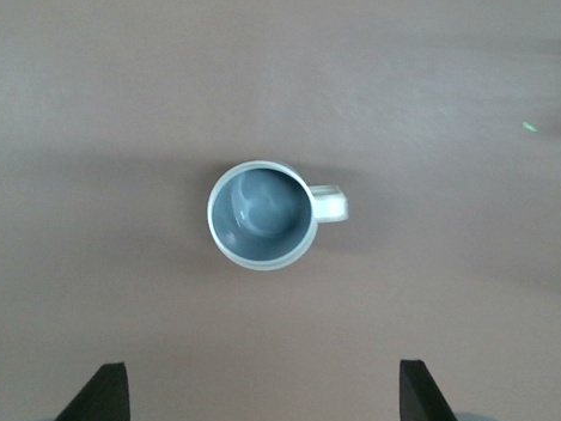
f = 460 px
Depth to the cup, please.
17.3 inches.

